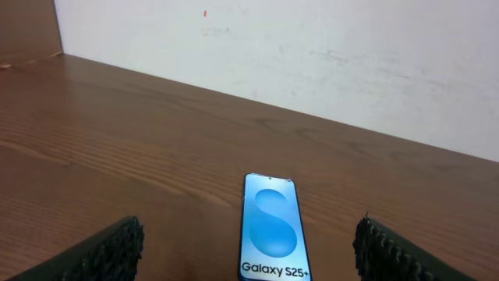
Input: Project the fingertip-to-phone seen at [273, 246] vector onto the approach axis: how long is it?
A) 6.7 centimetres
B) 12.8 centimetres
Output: B) 12.8 centimetres
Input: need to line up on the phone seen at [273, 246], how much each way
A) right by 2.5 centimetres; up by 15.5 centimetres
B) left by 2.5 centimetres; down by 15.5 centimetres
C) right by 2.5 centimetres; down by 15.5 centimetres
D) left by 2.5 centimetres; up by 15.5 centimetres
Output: C) right by 2.5 centimetres; down by 15.5 centimetres
